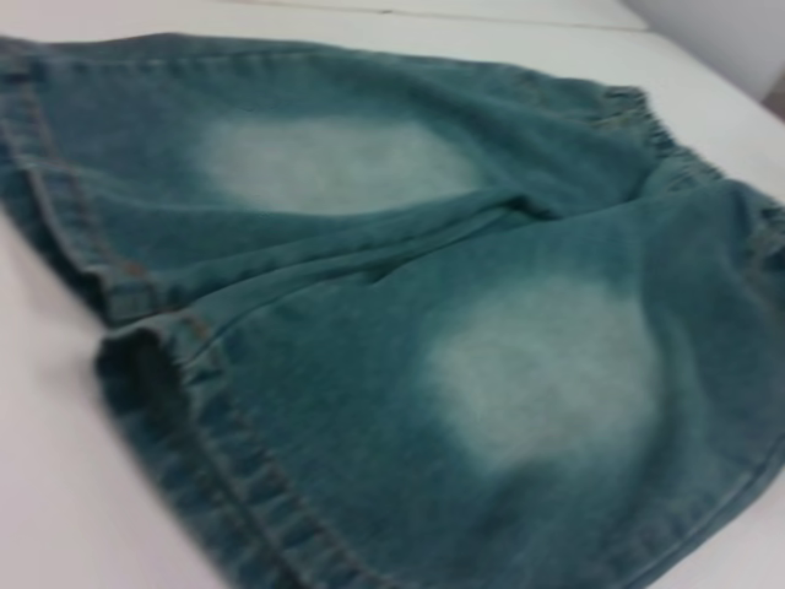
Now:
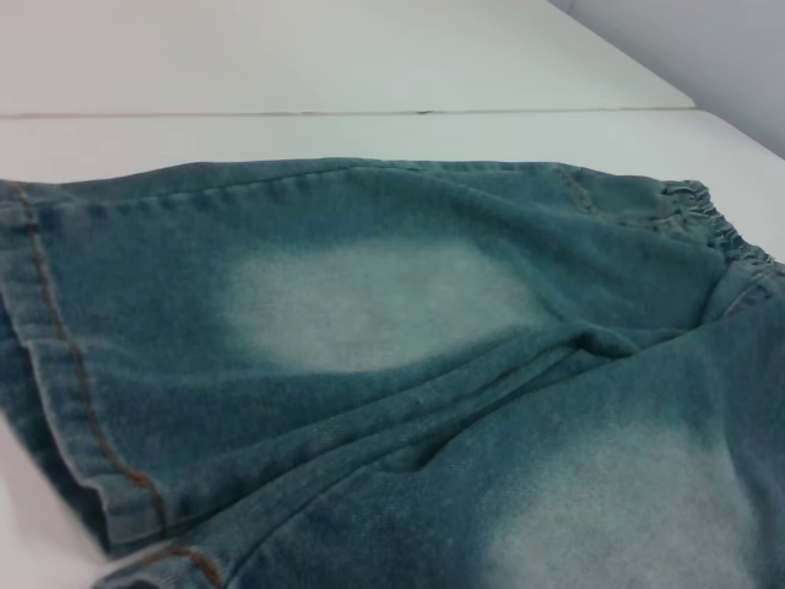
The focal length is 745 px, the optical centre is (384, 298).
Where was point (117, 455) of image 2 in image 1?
[113, 255]
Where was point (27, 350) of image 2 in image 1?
[27, 172]
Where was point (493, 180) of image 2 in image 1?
[448, 74]
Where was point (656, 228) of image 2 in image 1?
[597, 127]
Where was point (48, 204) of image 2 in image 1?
[36, 58]
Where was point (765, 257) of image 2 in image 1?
[694, 156]
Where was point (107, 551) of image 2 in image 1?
[107, 324]
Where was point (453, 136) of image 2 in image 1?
[412, 36]
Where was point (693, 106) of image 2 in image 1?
[646, 28]
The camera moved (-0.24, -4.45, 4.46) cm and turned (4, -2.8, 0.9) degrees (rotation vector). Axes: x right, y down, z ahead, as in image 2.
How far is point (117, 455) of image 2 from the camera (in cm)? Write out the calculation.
Same point in image 1: (113, 255)
Lens distortion: small
Corrected for the turn = (113, 255) rotated by (-4, 2.8, -0.9) degrees = (154, 311)
Disparity in y = 311 - 455 = -144 px
Pixels from centre = 311 - 298 = 13 px
Depth = (focal length * move down - pixels from centre * move ahead) / disparity = (745 * (-4.45) - 13 * 4.46) / (-144) = (-3315.25 - 57.98) / (-144) = -3373.23 / (-144) = 23.4 cm
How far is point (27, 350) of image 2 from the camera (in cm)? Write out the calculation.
Same point in image 1: (27, 172)
Lens distortion: small
Corrected for the turn = (27, 172) rotated by (-4, 2.8, -0.9) degrees = (72, 232)
Disparity in y = 232 - 350 = -118 px
Pixels from centre = 232 - 298 = -66 px
Depth = (focal length * move down - pixels from centre * move ahead) / disparity = (745 * (-4.45) - (-66) * 4.46) / (-118) = (-3315.25 - (-294.36)) / (-118) = -3020.89 / (-118) = 25.6 cm
